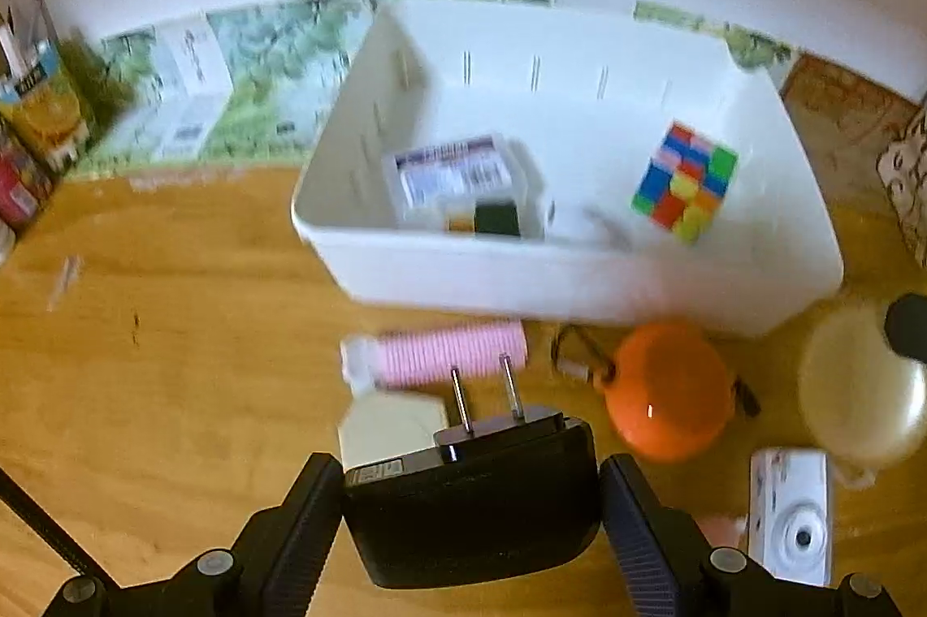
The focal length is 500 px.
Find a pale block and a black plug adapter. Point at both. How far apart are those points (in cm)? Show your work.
Pale block: at (389, 430), depth ≈ 25.1 cm
Black plug adapter: at (474, 507), depth ≈ 10.1 cm
Difference in the image plane ≈ 4.3 cm
Depth difference = 25.1 - 10.1 = 15.0 cm
Distance = √(difference in the image plane² + depth difference²) = √(4.3² + 15.0²) = 15.6 cm
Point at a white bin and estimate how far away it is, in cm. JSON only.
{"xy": [547, 288], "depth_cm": 26.2}
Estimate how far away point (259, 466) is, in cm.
26.6
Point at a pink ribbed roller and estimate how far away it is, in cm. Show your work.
Pixel: (450, 353)
Opposite edges: (342, 368), (527, 347)
Apparent size = √((527 - 342)² + (368 - 347)²) = 186 px
Physical size ≈ 10.1 cm
Distance from the camera = focal length · physical size / apparent size = 500 · 10.1 / 186 = 27.2 cm
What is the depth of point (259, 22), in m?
0.338
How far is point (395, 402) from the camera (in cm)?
25.9
